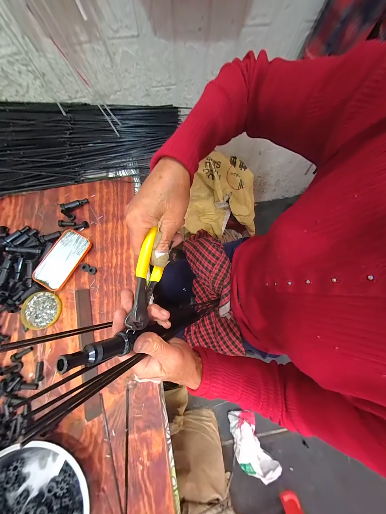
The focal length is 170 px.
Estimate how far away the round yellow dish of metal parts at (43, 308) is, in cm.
39.9
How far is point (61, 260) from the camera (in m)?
0.411
